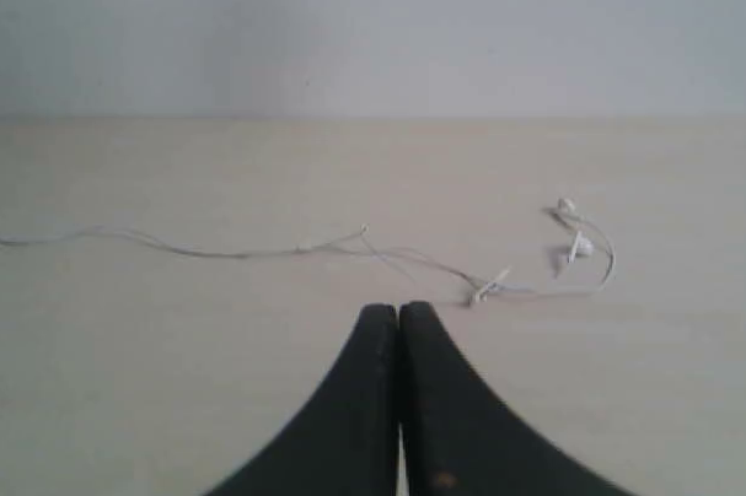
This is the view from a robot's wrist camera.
Q1. Measure how far the earbuds near x=581, y=247 is from the gripper's fingertips.
A1. 39.0cm.

